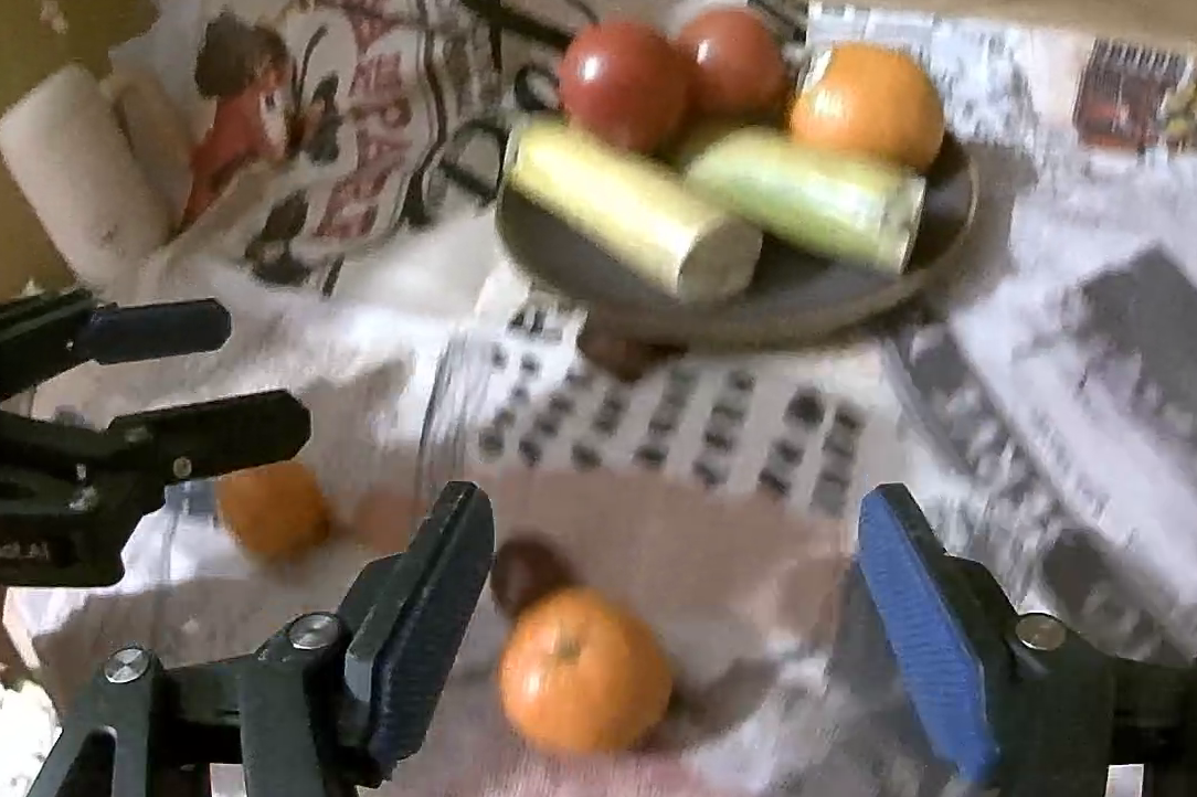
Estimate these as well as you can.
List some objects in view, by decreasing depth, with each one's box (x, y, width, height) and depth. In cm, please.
- red tomato: [676, 8, 112, 109]; 23.7 cm
- orange tangerine: [788, 43, 157, 129]; 23.3 cm
- dark round plate: [496, 138, 482, 209]; 22.8 cm
- red tomato: [558, 20, 135, 135]; 22.1 cm
- corn cob: [505, 118, 257, 187]; 21.3 cm
- corn cob: [674, 126, 252, 149]; 20.6 cm

